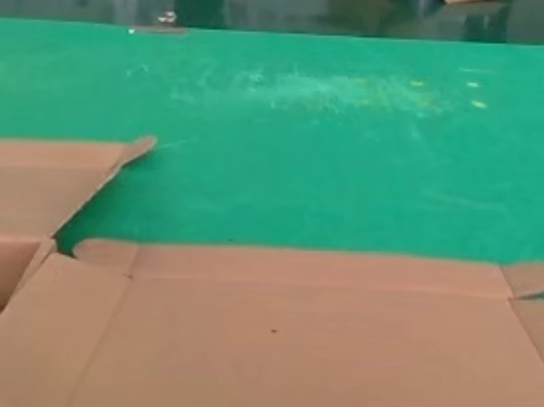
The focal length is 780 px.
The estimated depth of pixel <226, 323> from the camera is 0.417 meters.
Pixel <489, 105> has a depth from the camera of 0.751 meters.
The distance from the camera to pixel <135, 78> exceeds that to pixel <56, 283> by 0.409 meters.
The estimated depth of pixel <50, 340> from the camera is 0.373 meters.
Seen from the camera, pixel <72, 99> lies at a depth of 0.765 meters.
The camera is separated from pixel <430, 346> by 0.400 meters.
